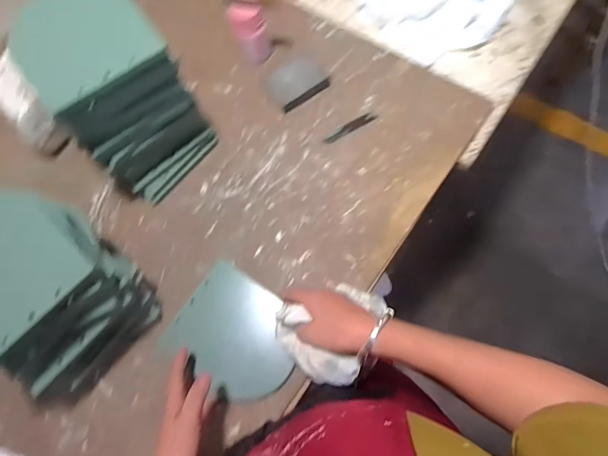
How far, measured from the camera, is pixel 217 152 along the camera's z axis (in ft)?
2.140

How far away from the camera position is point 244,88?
678 millimetres

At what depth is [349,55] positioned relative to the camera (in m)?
0.691

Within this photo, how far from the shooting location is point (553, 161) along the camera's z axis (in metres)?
1.448

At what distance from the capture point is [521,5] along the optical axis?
0.728 metres

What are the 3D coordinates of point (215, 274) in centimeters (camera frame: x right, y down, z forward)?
(-13.1, 6.9, 57.6)

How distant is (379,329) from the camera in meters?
0.410

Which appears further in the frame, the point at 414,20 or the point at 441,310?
the point at 441,310

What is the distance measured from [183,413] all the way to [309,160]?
0.399 meters

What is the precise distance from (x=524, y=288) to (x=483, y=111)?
989mm

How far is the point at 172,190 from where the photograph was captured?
63.4 cm

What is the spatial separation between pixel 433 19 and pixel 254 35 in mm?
326

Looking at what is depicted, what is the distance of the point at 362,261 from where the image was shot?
1.862 ft

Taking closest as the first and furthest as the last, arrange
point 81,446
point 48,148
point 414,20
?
point 81,446, point 48,148, point 414,20

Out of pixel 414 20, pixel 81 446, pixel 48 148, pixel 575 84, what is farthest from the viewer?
pixel 575 84

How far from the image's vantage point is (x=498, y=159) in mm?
1460

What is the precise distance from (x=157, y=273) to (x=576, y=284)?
1.375 meters

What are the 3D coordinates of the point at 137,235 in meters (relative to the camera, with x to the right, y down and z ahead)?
(-0.265, 0.012, 0.619)

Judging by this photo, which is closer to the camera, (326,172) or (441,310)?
(326,172)

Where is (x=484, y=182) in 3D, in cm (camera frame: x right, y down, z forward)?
(68.8, -17.3, 148.8)

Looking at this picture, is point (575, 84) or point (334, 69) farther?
point (575, 84)

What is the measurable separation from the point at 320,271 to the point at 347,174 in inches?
6.35
